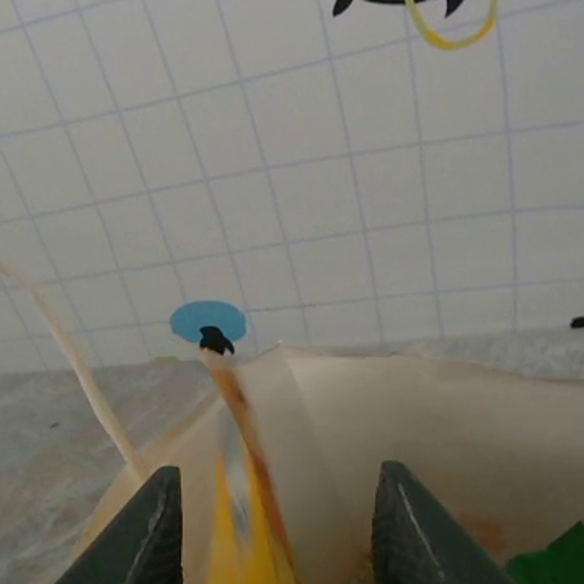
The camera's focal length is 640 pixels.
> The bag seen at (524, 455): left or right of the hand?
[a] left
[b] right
b
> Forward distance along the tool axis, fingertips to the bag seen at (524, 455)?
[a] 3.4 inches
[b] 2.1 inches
a
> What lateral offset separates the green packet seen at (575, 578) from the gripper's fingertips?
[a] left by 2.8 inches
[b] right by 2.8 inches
b
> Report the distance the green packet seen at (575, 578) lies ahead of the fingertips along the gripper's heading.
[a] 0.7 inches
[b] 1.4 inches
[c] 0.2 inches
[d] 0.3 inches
b
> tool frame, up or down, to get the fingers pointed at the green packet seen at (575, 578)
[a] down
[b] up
a
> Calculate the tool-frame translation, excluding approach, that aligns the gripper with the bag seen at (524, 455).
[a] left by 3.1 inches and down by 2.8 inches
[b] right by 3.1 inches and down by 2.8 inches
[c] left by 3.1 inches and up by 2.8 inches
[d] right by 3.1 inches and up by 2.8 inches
b
